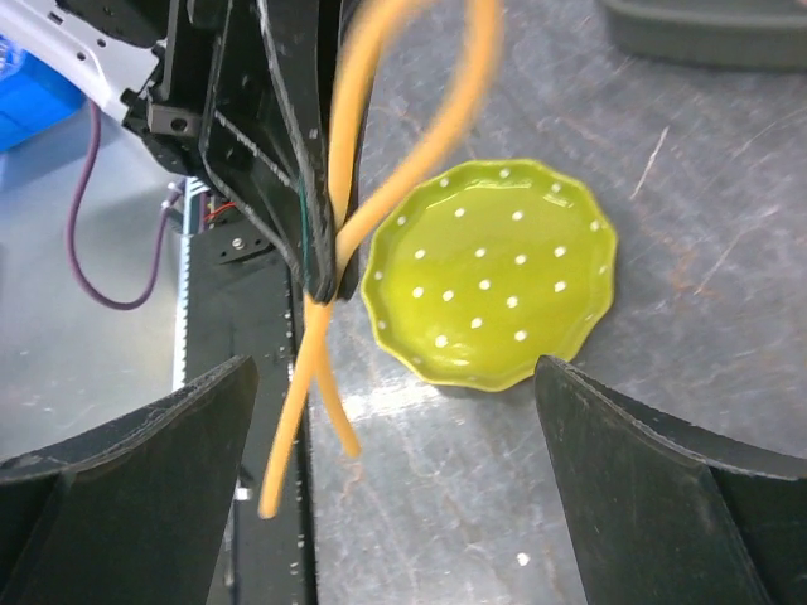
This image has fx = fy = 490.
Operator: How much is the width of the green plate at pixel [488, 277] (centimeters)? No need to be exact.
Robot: around 19 centimeters
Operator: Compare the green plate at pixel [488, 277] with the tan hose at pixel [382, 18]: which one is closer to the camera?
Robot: the tan hose
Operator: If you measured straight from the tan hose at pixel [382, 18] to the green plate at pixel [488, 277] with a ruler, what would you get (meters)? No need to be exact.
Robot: around 0.25 meters
